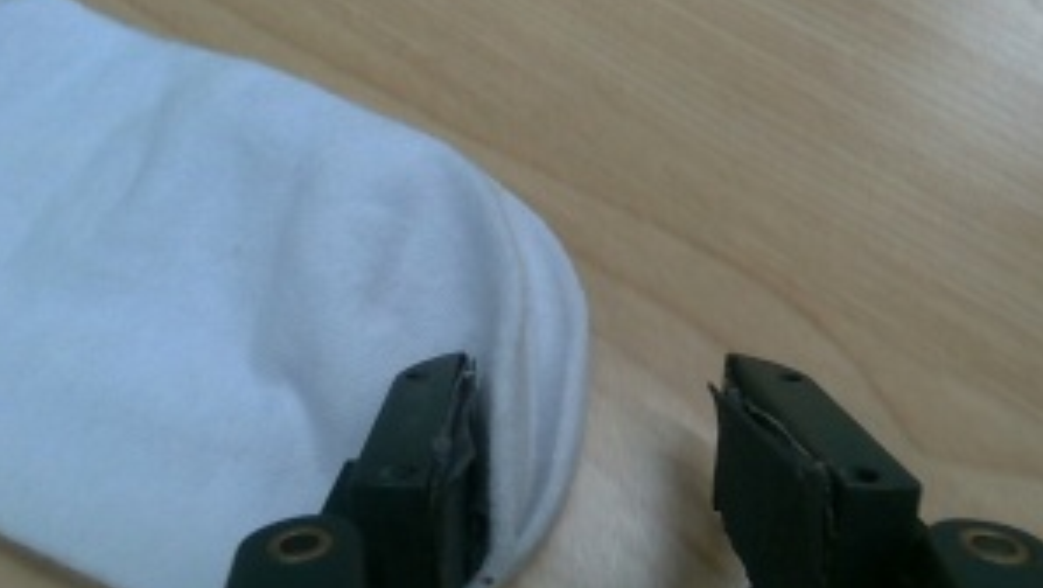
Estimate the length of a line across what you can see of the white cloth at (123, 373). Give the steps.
True size ≈ 8.9 cm
Endpoints: (57, 557), (237, 60)
Size in pixels = √((237 - 57)² + (557 - 60)²) = 529 px
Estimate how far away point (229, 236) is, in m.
0.11
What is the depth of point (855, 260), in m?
0.13
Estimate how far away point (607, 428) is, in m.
0.12
